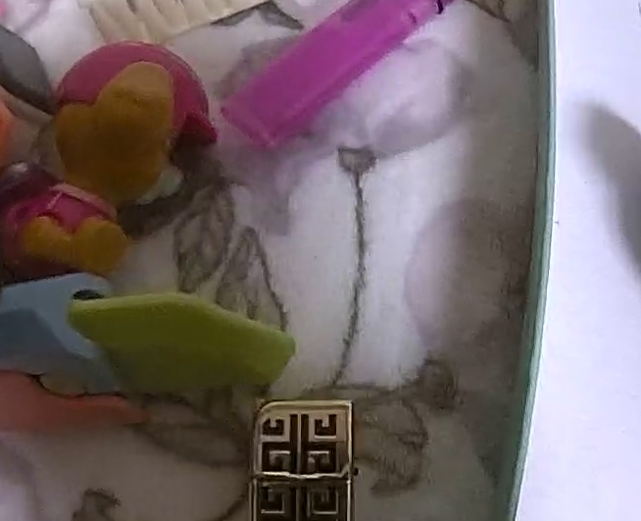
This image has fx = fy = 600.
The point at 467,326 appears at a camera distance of 132 millimetres.
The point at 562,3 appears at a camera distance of 161 millimetres.
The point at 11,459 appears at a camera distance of 134 millimetres.
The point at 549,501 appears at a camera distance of 114 millimetres.
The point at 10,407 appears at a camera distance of 120 millimetres.
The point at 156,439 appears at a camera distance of 132 millimetres.
